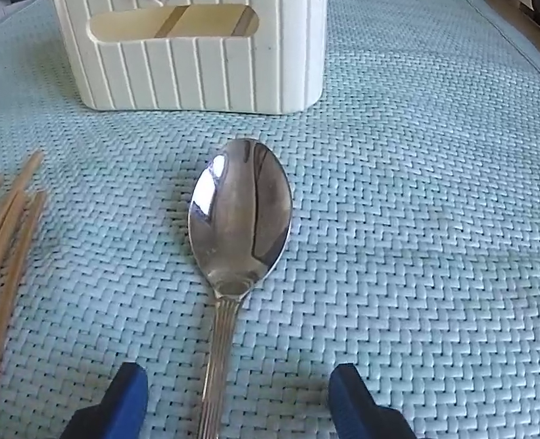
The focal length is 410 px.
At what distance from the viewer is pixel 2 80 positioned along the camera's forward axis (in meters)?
0.30

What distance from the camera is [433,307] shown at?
0.468 ft

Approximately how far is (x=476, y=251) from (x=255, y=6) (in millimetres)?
154

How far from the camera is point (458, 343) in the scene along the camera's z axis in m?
0.13

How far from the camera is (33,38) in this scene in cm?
38.1

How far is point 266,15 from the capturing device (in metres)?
0.18

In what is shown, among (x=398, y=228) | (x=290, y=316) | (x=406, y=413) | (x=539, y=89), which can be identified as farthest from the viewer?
(x=539, y=89)

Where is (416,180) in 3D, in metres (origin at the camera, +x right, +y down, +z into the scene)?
(0.072, -0.021, 0.191)

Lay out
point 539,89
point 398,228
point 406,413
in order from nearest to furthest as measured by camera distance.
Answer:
point 406,413 < point 398,228 < point 539,89

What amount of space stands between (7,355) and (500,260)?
0.21 metres

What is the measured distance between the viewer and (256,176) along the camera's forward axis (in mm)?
162

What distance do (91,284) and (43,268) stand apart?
0.03m

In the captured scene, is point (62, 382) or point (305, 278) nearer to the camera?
point (62, 382)

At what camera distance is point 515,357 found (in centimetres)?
12.6

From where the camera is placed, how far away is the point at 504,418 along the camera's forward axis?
110 millimetres

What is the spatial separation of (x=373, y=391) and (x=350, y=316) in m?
0.03

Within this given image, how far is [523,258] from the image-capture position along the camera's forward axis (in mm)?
158

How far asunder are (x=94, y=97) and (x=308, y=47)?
0.14 meters

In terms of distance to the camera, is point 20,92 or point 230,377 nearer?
point 230,377

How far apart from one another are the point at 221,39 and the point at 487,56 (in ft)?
0.91

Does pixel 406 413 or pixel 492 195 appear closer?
pixel 406 413

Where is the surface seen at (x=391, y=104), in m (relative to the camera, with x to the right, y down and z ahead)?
(0.077, -0.073, 0.240)

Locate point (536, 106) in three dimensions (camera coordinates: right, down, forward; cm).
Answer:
(21.3, -9.5, 26.3)
